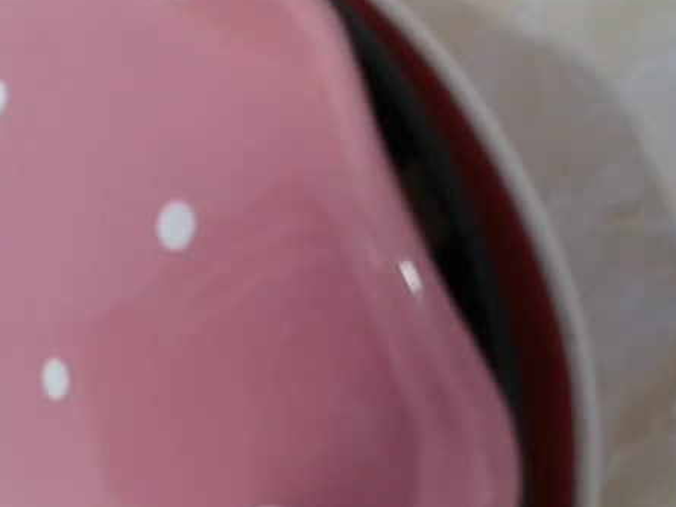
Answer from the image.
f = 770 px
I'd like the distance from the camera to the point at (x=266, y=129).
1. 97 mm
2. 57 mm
1
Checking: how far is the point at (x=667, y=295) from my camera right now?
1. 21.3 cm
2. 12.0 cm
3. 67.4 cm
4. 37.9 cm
2
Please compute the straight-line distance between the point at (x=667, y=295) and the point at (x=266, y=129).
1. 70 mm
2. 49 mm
1
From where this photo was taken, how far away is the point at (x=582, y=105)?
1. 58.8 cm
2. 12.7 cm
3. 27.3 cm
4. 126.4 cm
2
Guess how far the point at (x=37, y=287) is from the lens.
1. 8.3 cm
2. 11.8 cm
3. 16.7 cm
2
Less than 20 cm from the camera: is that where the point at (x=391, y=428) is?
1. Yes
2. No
1
